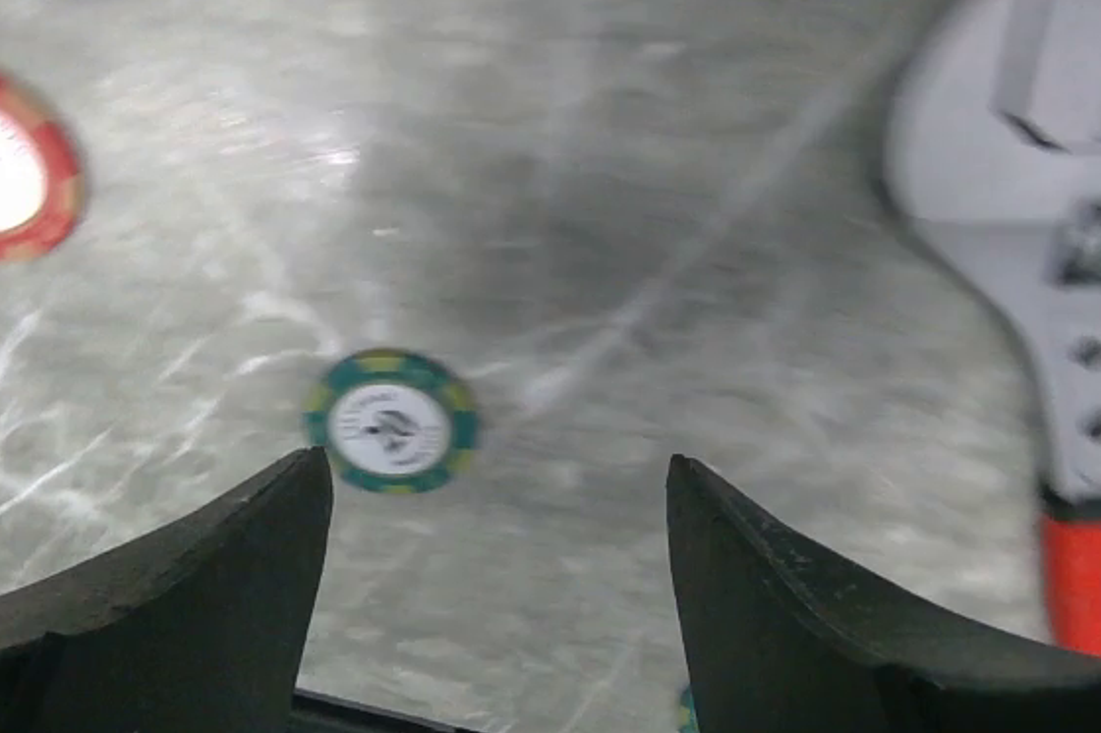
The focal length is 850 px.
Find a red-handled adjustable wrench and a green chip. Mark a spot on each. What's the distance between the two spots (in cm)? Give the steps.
Red-handled adjustable wrench: pixel (1062, 211), depth ≈ 15.6 cm
Green chip: pixel (390, 405), depth ≈ 19.6 cm
Difference in the image plane ≈ 13.6 cm
Depth difference = 19.6 − 15.6 = 4.0 cm
Total distance = √(difference in the image plane² + depth difference²) = √(13.6² + 4.0²) = 14.2 cm
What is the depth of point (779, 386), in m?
0.195
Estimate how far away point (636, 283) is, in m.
0.182
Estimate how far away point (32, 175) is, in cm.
16.8
